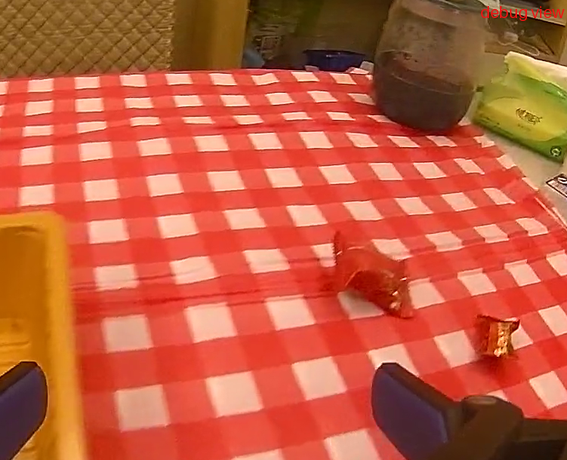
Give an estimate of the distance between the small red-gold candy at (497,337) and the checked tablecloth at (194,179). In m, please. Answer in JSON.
{"estimate_m": 0.284}
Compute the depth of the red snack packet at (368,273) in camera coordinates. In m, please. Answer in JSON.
{"estimate_m": 0.381}
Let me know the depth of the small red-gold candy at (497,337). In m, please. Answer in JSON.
{"estimate_m": 0.372}
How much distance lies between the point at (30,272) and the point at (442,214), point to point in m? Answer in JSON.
{"estimate_m": 0.361}
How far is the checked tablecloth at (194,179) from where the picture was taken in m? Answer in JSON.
{"estimate_m": 0.487}
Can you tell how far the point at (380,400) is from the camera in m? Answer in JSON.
{"estimate_m": 0.136}
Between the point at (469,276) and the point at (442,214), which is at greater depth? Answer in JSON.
{"estimate": "point at (442,214)"}
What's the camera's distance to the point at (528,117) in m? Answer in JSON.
{"estimate_m": 0.663}
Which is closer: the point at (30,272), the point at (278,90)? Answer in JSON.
{"estimate": "point at (30,272)"}
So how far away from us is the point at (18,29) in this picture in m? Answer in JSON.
{"estimate_m": 1.038}
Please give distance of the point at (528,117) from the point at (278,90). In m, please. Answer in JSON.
{"estimate_m": 0.321}
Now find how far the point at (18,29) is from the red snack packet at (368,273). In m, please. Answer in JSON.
{"estimate_m": 1.005}
